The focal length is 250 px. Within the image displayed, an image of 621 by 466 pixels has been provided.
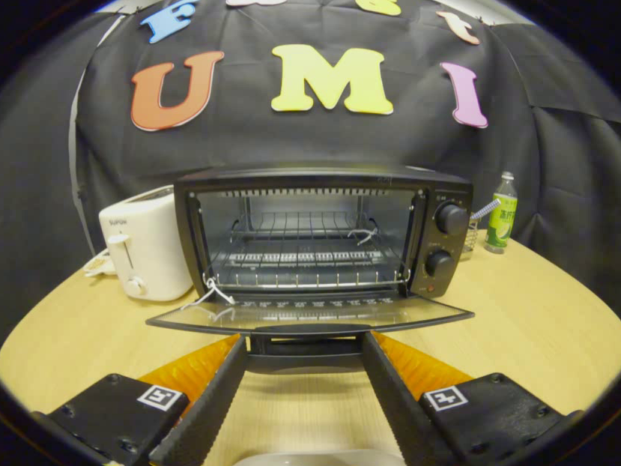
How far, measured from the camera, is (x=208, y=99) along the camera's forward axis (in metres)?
0.54

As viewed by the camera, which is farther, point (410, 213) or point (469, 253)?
point (469, 253)

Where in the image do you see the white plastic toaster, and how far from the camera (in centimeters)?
(142,251), 25.5 centimeters

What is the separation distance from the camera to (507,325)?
0.22m

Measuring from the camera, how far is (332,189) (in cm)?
22.0

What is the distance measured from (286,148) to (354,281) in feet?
1.46

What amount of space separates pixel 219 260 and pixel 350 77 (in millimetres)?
660

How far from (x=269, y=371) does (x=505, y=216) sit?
541 mm

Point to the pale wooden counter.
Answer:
(536, 330)

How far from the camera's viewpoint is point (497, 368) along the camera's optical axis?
161mm

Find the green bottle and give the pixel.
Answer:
[501,213]

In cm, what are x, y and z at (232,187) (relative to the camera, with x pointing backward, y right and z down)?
(-21.5, -7.1, -4.9)

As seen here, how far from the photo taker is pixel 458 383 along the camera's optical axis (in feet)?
0.23

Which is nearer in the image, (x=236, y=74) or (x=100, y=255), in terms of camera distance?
(x=100, y=255)

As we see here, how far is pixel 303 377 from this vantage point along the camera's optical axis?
0.610 feet

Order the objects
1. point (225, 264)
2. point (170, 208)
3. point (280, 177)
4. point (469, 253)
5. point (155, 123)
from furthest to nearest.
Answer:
point (155, 123) → point (469, 253) → point (225, 264) → point (170, 208) → point (280, 177)

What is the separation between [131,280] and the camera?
0.26 m

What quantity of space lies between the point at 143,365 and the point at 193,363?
165 mm

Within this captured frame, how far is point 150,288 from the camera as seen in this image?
0.900 ft

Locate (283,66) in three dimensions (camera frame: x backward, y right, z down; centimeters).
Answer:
(-54.2, -7.5, -55.1)
